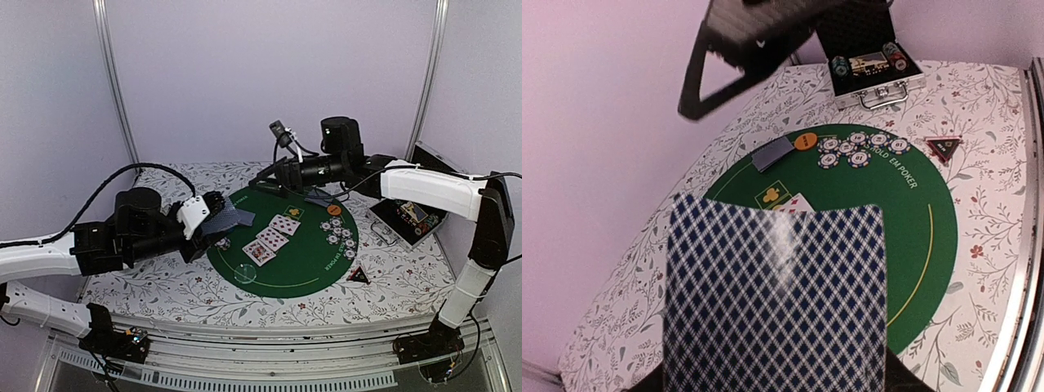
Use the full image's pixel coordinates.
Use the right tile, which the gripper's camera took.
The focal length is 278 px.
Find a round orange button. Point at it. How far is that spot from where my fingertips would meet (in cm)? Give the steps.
Where the fingertips would meet: at (781, 332), depth ≈ 9.4 cm
Round orange button: at (806, 141), depth ≈ 54.6 cm
Forward = object depth - fingertip depth = 54.6 - 9.4 = 45.2 cm
Right of the fingertips ≈ 5.1 cm
Down from the fingertips ≈ -15.4 cm
Total distance = √(forward² + right² + down²) = √(45.2² + 5.1² + (-15.4)²) = 48.0 cm
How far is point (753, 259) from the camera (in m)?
0.07
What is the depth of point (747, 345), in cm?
6.1
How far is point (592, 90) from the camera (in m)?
0.47
